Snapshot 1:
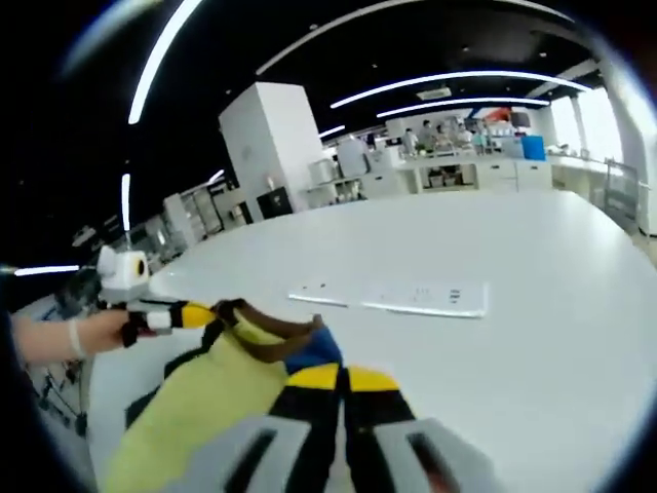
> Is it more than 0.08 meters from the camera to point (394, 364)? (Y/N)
Y
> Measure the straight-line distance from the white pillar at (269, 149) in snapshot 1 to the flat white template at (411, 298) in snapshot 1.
I get 2.74 meters.
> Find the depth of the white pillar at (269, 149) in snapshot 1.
The camera is 2.35 meters from the white pillar at (269, 149) in snapshot 1.
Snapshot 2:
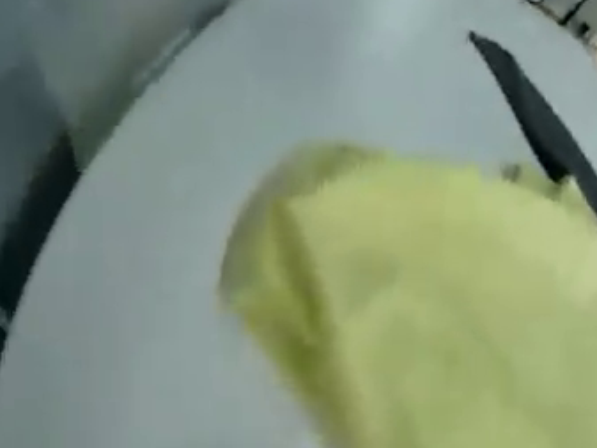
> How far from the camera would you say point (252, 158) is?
Roughly 0.20 meters from the viewpoint.
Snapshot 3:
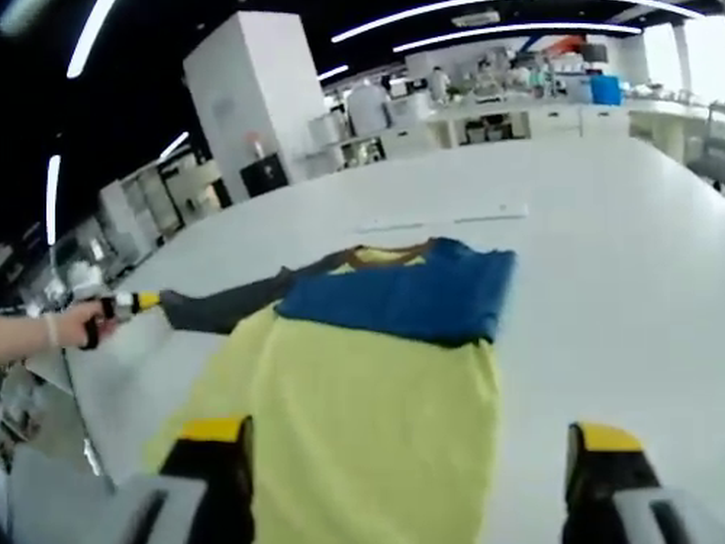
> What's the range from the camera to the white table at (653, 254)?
The camera is 0.24 meters from the white table at (653, 254).
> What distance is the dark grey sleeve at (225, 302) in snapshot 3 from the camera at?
The camera is 0.51 meters from the dark grey sleeve at (225, 302) in snapshot 3.
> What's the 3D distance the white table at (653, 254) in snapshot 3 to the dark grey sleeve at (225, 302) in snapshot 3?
Somewhere around 0.66 meters.
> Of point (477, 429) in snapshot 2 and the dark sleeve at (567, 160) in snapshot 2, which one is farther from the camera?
The dark sleeve at (567, 160) in snapshot 2 is the more distant one.
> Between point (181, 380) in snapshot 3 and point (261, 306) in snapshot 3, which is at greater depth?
Point (261, 306) in snapshot 3 is further.
